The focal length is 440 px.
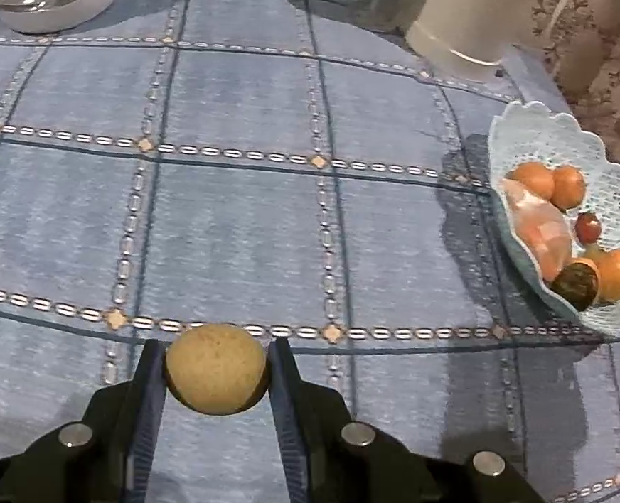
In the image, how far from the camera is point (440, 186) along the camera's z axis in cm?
34.1

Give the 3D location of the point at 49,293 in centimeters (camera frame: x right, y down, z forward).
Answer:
(-15.3, 2.7, 22.6)

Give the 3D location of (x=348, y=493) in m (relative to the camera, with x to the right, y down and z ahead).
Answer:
(0.009, 0.044, 0.072)

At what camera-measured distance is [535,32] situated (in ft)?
1.943

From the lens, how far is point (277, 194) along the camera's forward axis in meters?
0.300

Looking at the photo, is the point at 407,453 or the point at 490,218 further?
the point at 490,218

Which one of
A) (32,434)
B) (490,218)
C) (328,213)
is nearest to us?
(32,434)

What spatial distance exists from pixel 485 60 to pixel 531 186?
0.566 ft

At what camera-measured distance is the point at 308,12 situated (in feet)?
1.386

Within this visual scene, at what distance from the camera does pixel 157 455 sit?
202 millimetres

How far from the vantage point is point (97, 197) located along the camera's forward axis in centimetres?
26.4

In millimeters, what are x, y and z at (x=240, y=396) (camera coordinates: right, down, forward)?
(-18, 39, 113)

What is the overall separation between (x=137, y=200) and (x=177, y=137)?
6.1 centimetres

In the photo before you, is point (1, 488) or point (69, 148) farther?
point (69, 148)

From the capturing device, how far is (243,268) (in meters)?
0.268

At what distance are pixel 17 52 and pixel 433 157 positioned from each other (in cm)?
38.7

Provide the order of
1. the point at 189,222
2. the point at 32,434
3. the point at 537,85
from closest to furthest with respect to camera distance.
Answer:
the point at 32,434 < the point at 189,222 < the point at 537,85

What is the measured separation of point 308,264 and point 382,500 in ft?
0.715

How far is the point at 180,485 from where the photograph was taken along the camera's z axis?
0.197 m

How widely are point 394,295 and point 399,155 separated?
12.1 centimetres

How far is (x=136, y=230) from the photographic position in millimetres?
261

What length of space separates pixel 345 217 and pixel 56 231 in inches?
7.65

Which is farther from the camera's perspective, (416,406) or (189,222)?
(189,222)
